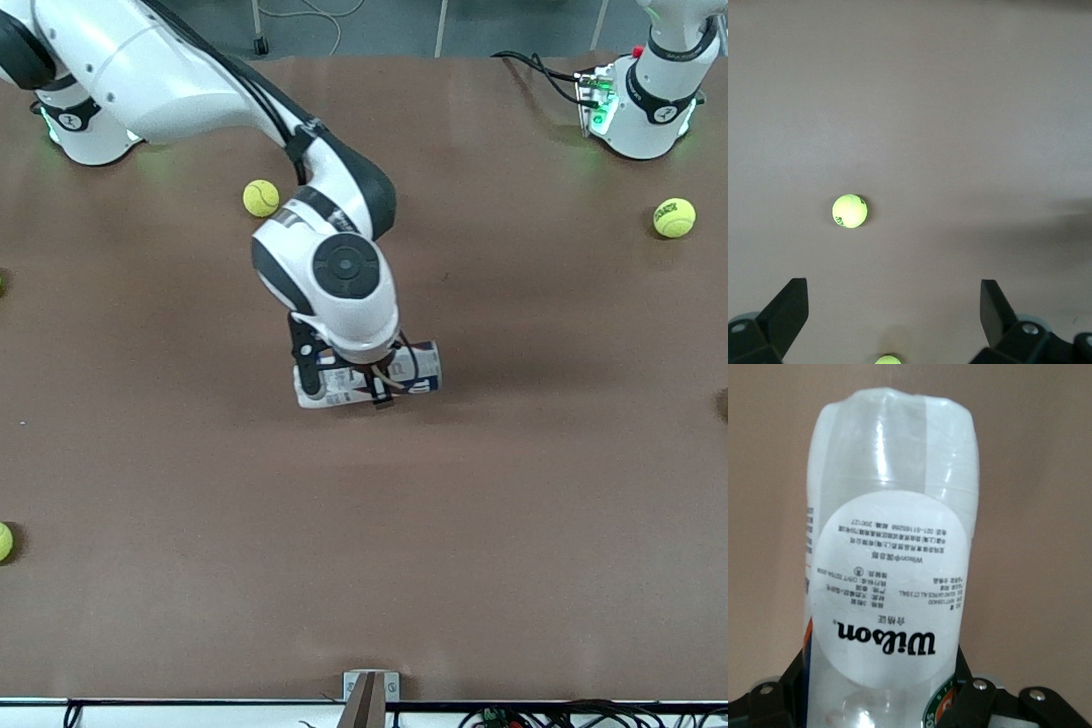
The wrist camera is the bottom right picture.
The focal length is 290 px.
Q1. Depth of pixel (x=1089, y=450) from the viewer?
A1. 24.5 centimeters

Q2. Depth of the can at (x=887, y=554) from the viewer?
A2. 10.4 centimeters

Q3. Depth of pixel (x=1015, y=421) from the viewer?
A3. 23.9 centimeters

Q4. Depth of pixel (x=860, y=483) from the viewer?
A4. 10.3 centimeters

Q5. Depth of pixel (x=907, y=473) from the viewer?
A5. 10.4 centimeters

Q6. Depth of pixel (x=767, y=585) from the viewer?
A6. 25.6 centimeters

